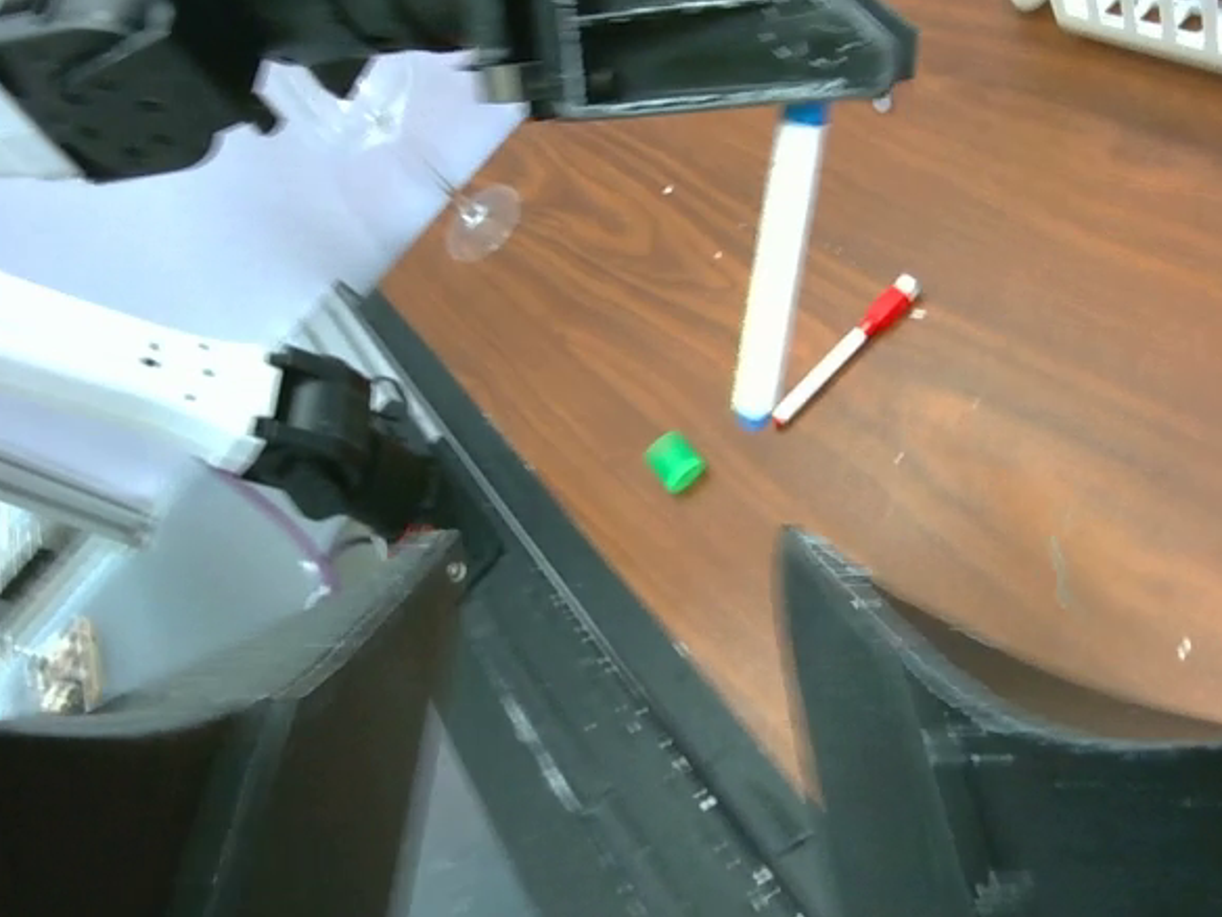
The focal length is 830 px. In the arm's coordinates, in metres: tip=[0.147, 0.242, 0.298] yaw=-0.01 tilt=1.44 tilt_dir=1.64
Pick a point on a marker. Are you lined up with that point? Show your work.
Marker: pixel (894, 300)
Where the gripper would land if lowered straight down: (952, 777)
Gap right in the picture ≈ 0.021 m, ignoring height (the point only appears left of the landing spot because of the viewpoint)
Gap up in the picture ≈ 0.248 m
Picture right, in the arm's axes = (cos(yaw), sin(yaw)) = (cos(-0.01), sin(-0.01)) = (1.000, -0.010)
Picture up, in the arm's axes = (-sin(yaw), cos(yaw)) = (0.010, 1.000)
Move = gap right · picture right + gap up · picture up = 0.021 · (1.000, -0.010) + 0.248 · (0.010, 1.000) = (0.023, 0.248) m
Target = tip + move = (0.147, 0.242) + (0.023, 0.248) = (0.170, 0.490) m
Length of the move = √(0.023² + 0.248²) = 0.249 m
Lined up (within 0.02 m)? 0.249 ≥ 0.02, so no
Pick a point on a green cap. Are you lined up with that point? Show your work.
Green cap: pixel (672, 457)
Where the gripper would land if lowered straight down: (952, 777)
Gap right in the picture ≈ -0.121 m
Gap up in the picture ≈ 0.187 m
Picture right, in the arm's axes = (cos(yaw), sin(yaw)) = (cos(-0.01), sin(-0.01)) = (1.000, -0.010)
Picture up, in the arm's axes = (-sin(yaw), cos(yaw)) = (0.010, 1.000)
Move = gap right · picture right + gap up · picture up = -0.121 · (1.000, -0.010) + 0.187 · (0.010, 1.000) = (-0.119, 0.188) m
Target = tip + move = (0.147, 0.242) + (-0.119, 0.188) = (0.028, 0.430) m
Length of the move = √((-0.119)² + 0.188²) = 0.222 m
Lined up (within 0.02 m)? 0.222 ≥ 0.02, so no
